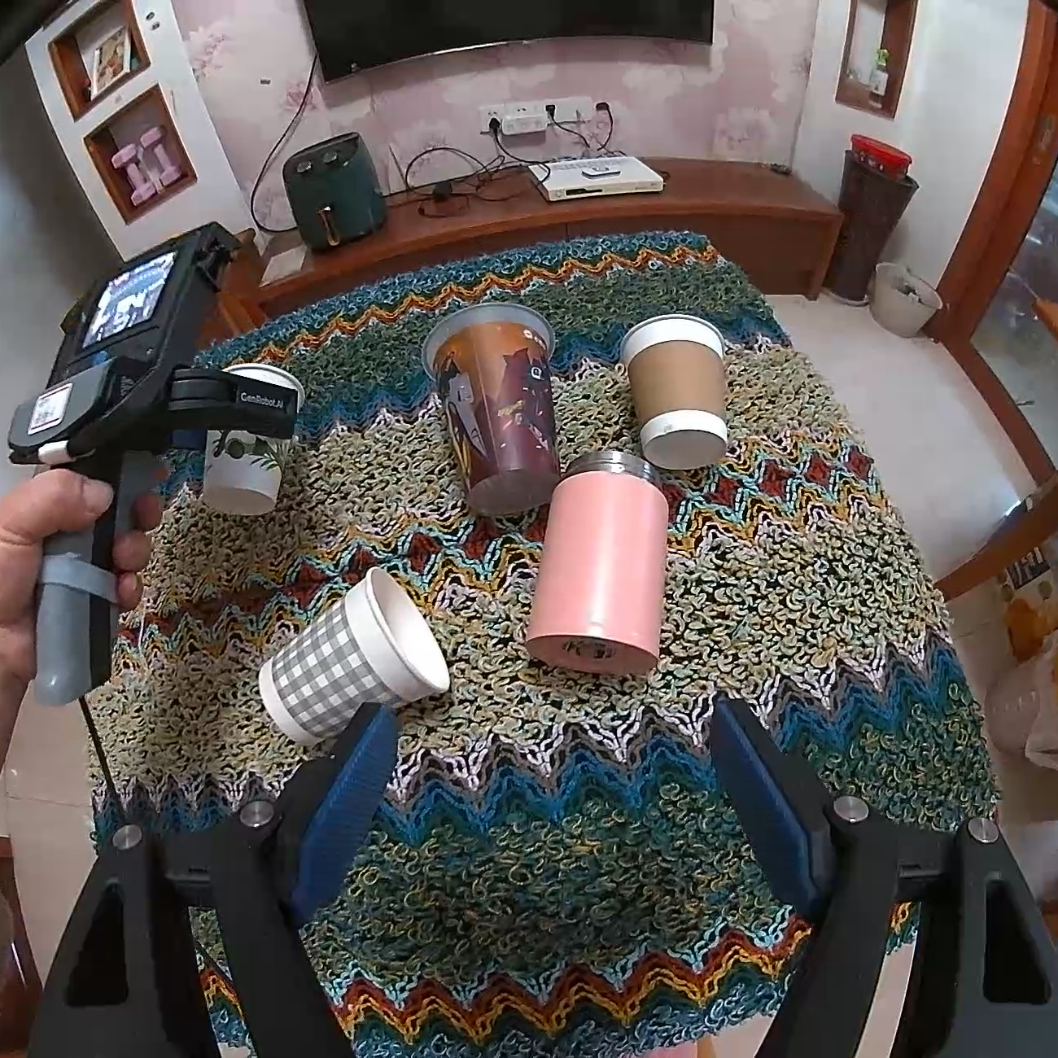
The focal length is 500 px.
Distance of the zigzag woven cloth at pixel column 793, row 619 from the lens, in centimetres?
27.4 cm

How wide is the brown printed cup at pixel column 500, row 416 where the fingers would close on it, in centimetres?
6.4 cm

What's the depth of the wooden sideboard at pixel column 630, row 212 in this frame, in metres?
1.039 m

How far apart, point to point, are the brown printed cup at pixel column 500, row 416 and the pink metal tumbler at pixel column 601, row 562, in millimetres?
103 mm

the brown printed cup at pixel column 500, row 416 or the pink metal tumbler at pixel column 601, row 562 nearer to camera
The pink metal tumbler

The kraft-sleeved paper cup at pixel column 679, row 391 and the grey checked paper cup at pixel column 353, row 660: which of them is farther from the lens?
The kraft-sleeved paper cup

